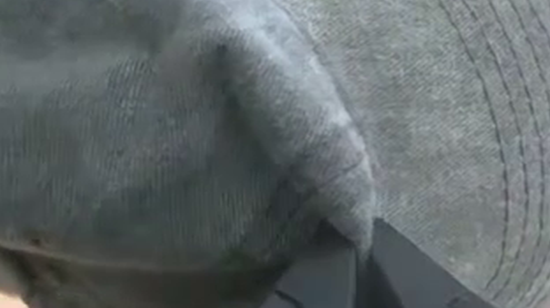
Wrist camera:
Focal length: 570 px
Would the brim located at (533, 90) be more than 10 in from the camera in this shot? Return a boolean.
false
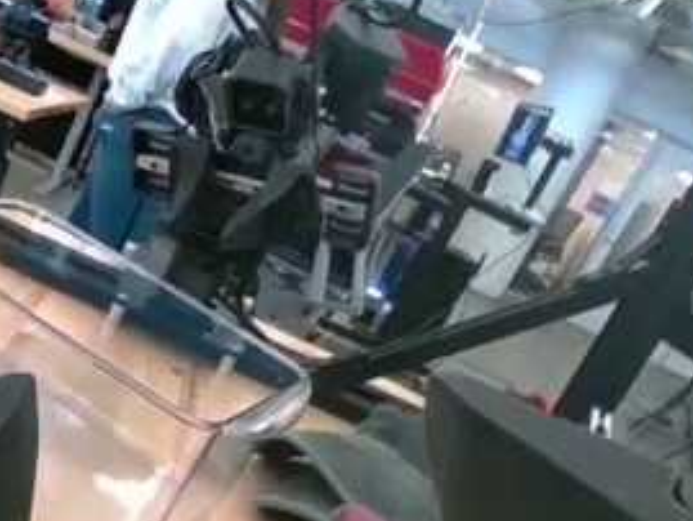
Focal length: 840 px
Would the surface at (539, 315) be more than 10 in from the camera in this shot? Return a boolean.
true
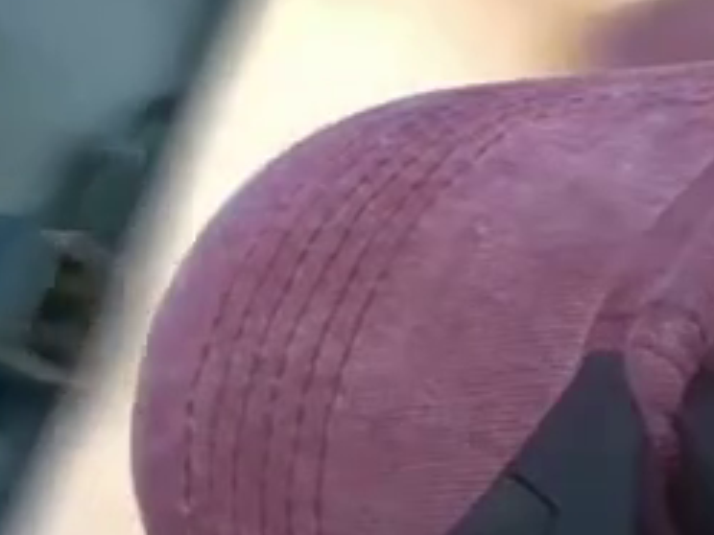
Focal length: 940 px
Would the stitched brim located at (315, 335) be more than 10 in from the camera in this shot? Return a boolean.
false
